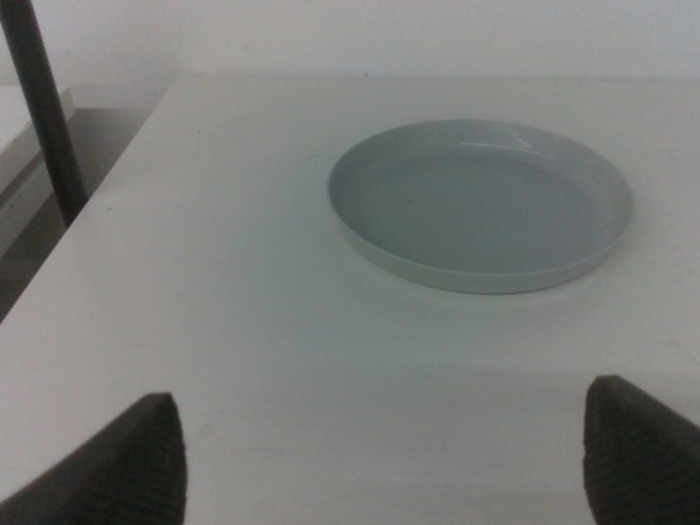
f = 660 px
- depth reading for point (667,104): 54.1 cm
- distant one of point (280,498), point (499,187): Point (499,187)
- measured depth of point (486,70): 58.6 cm
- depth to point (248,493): 25.6 cm
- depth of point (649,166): 45.4 cm
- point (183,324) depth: 33.8 cm
